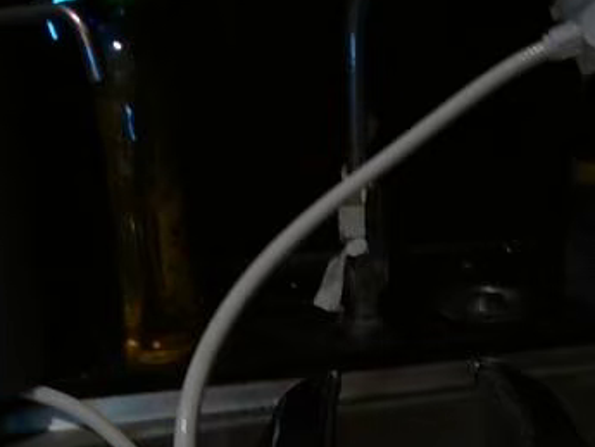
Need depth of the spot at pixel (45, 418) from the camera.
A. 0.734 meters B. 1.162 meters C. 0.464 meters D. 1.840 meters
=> C
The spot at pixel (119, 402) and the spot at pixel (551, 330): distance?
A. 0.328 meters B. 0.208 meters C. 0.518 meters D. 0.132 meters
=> A
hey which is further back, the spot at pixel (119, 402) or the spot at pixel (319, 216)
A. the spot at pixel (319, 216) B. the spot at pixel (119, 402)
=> B
